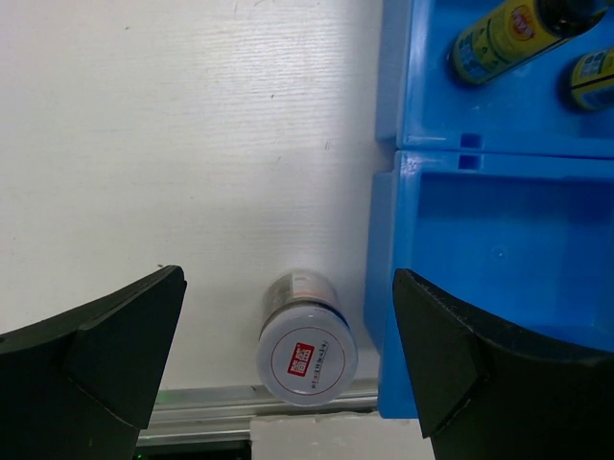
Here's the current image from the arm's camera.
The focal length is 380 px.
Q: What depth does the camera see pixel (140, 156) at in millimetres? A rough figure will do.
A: Approximately 294 mm
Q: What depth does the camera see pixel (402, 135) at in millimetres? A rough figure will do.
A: Approximately 190 mm
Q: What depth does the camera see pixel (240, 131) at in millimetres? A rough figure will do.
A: Approximately 293 mm
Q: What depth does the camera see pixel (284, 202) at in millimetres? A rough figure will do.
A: Approximately 304 mm
